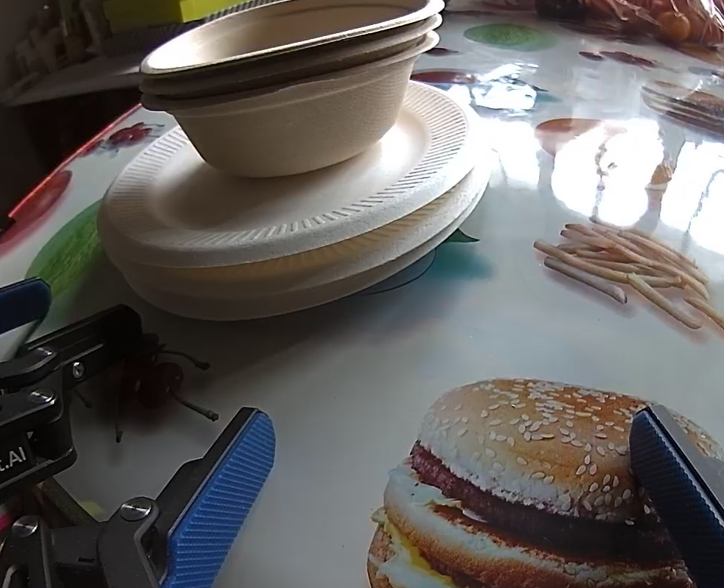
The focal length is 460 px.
the depth at point (178,297), in mm?
143

Say the depth of the table at (635,300). Give it in mm.
134

If I'm looking through this camera, how far away is point (256,480), in mm?
105

How much distance lies between the table at (635,300) and point (178,297), point to point, in mm?
154

How much distance lies between point (256,480) and point (595,405), point to point, in mm?
94

Point (595,405) vs point (258,14): is the first one nearer the camera? Return a boolean.
True

What's the z-distance of point (699,373) from the camera, in mm?
110

Estimate the true distance between point (248,243) and point (699,373). Give it in mm.
144

